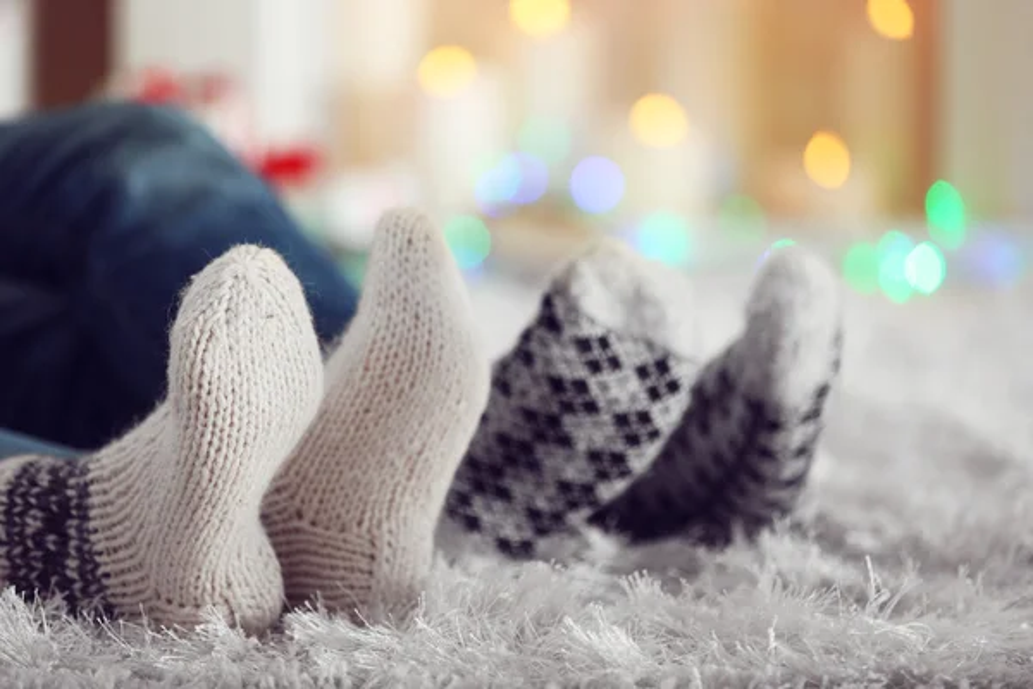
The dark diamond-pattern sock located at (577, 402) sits one hundred twenty-six centimetres from the camera.
